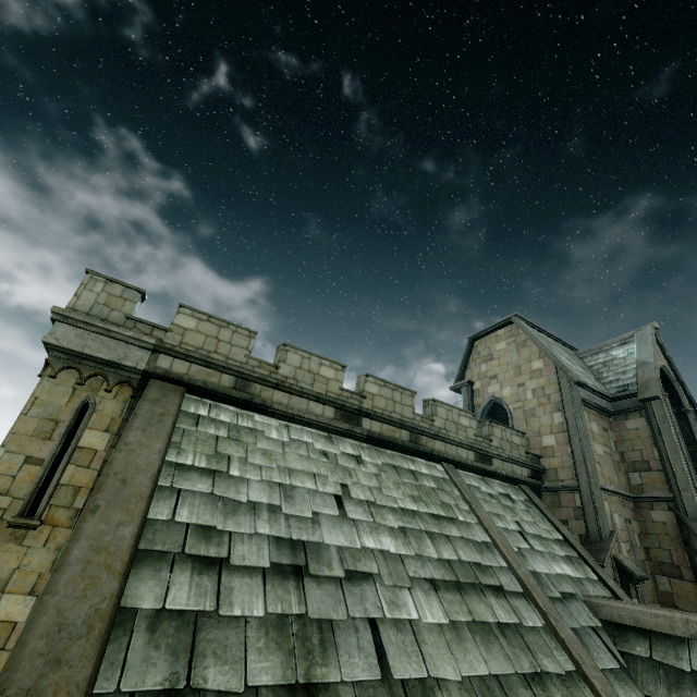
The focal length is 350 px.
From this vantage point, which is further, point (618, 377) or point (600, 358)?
point (600, 358)

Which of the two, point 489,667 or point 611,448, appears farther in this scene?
point 611,448

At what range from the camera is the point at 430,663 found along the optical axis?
18.7ft

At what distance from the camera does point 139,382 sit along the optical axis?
27.3 feet

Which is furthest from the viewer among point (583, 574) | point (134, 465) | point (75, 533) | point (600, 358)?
point (600, 358)

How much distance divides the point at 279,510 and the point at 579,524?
39.3ft

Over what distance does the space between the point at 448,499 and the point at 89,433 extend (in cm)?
942

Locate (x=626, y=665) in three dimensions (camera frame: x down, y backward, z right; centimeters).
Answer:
(716, -786, 627)

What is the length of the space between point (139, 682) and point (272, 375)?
676cm

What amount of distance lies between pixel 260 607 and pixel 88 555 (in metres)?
2.46

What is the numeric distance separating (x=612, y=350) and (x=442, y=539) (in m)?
15.4

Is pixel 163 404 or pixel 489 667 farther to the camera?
pixel 163 404

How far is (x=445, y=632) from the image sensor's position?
251 inches

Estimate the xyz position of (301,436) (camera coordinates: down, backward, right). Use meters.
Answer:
(2.41, -9.57, -1.30)

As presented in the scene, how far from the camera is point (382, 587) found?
21.5ft

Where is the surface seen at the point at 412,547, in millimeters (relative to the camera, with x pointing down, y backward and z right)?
(4487, -7867, 1438)

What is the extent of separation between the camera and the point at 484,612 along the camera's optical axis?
23.6ft

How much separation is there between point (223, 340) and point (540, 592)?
10.2 metres

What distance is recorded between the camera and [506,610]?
758 cm

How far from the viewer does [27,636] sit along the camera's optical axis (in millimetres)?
3668

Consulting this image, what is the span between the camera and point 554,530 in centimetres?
1198

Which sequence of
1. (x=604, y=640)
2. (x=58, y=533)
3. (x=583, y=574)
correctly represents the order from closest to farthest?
(x=58, y=533) → (x=604, y=640) → (x=583, y=574)

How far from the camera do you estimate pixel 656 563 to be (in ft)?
42.0
